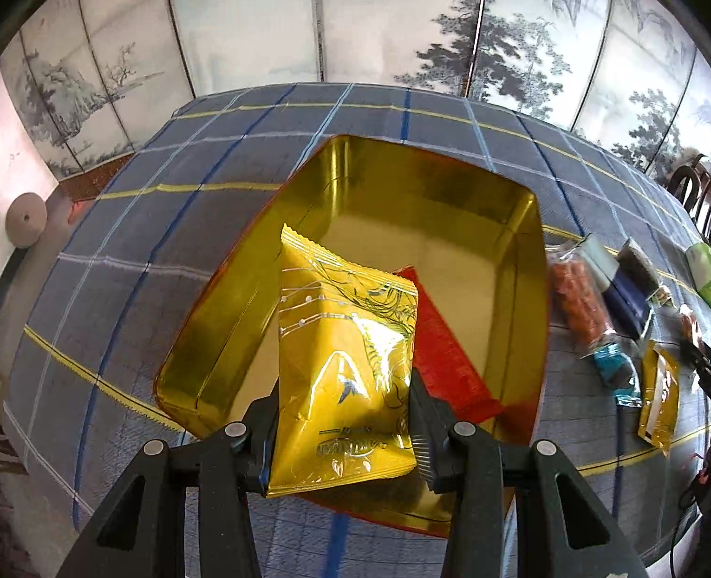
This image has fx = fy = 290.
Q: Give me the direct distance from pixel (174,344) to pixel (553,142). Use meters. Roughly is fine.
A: ~0.56 m
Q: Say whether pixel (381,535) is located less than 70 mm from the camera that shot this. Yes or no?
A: no
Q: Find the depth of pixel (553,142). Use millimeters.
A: ~352 mm
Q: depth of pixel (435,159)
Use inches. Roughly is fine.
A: ~8 in
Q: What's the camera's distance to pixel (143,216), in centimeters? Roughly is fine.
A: ~24 cm
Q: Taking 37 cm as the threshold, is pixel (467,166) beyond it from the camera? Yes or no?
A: no
